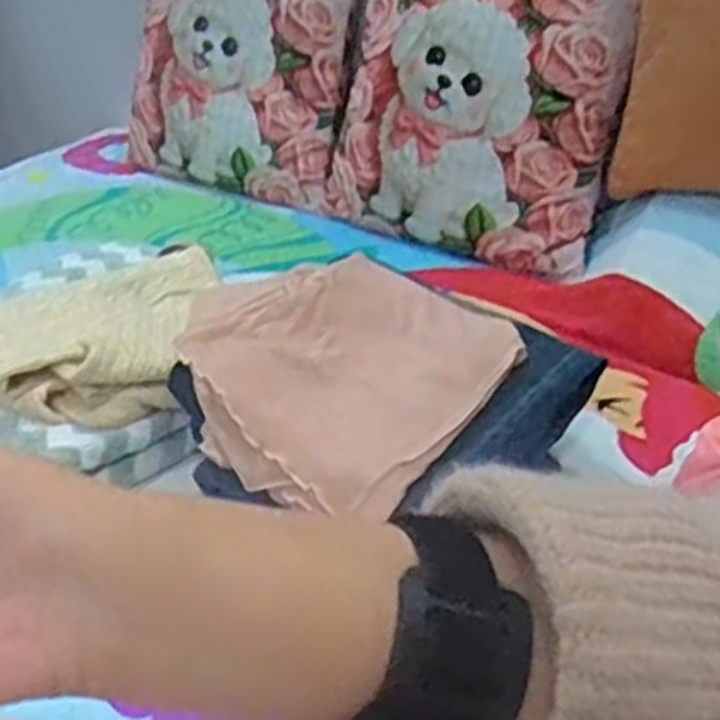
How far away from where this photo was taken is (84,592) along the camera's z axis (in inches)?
8.66

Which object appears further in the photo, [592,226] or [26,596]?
[592,226]

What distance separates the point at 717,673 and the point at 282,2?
112.3cm

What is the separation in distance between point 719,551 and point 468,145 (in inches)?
34.51

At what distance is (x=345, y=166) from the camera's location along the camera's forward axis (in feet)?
3.988

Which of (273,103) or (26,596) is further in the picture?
(273,103)

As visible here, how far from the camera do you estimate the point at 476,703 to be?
9.38 inches

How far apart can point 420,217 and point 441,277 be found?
3.29 inches

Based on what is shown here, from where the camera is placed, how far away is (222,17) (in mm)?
1268

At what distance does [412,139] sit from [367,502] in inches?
21.61

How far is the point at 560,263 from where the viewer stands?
1.092m

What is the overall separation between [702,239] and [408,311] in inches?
13.12

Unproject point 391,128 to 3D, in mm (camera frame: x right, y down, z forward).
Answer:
(36, -266, 1140)

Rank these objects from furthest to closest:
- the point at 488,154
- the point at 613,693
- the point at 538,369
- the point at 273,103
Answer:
the point at 273,103, the point at 488,154, the point at 538,369, the point at 613,693

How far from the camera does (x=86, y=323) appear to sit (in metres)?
0.884

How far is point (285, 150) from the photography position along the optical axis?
1275 millimetres

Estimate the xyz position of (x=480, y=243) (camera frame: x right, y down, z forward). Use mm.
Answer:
(137, -133, 1122)

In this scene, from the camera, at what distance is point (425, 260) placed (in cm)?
117.0

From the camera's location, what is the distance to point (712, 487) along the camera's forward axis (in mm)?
733

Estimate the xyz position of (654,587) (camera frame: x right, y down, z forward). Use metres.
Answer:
(0.071, 0.055, 0.234)

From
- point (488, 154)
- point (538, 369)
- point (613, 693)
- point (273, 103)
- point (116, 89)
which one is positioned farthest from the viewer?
point (116, 89)

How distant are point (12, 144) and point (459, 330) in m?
1.333

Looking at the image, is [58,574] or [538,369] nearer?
[58,574]
